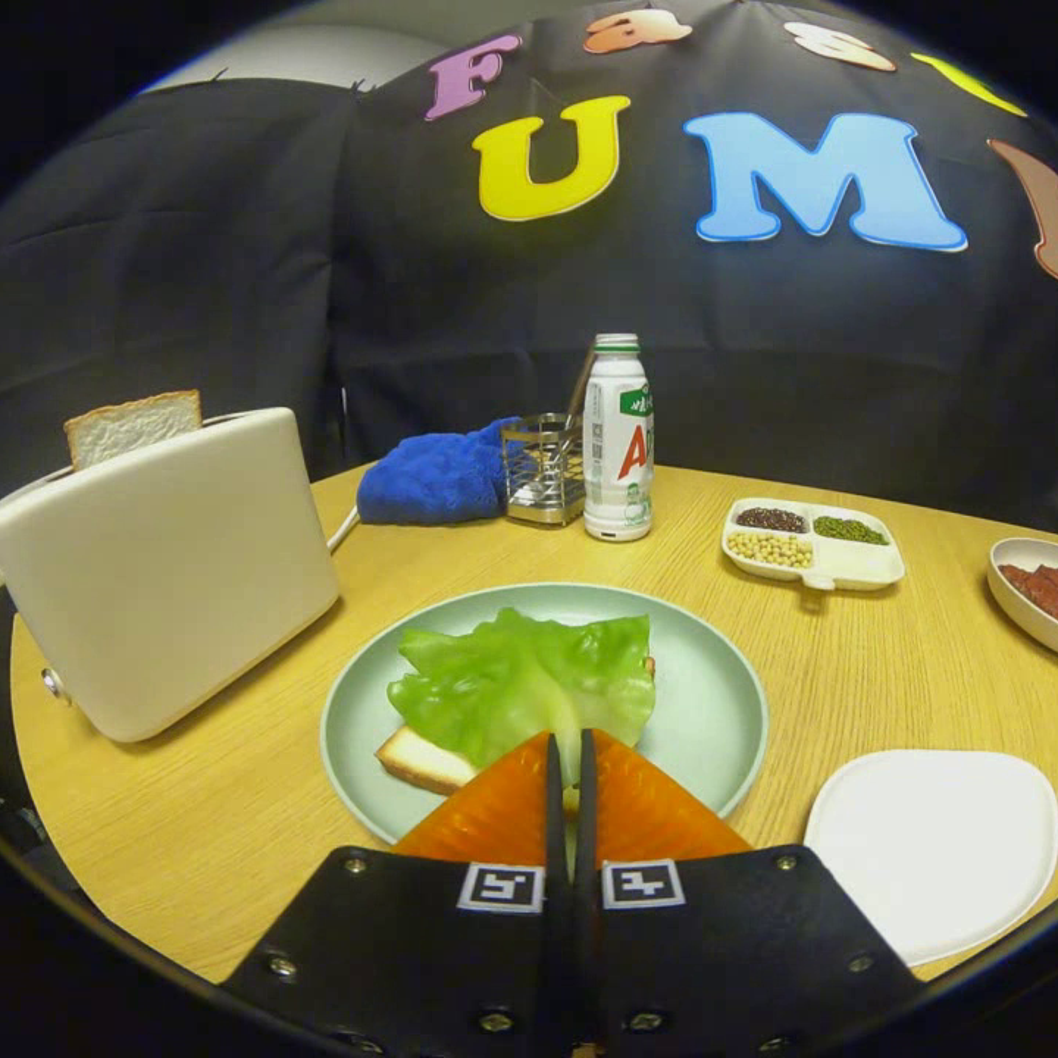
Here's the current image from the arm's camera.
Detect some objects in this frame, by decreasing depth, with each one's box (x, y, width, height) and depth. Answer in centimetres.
- blue towel: [357, 417, 159, 108], 45.5 cm
- metal utensil holder: [501, 413, 84, 113], 45.0 cm
- white bottle: [583, 334, 71, 207], 38.3 cm
- white divided dish: [720, 498, 185, 93], 34.6 cm
- light green plate: [322, 583, 447, 260], 20.5 cm
- green lettuce leaf: [388, 608, 266, 175], 17.8 cm
- bread slice: [376, 657, 279, 138], 16.9 cm

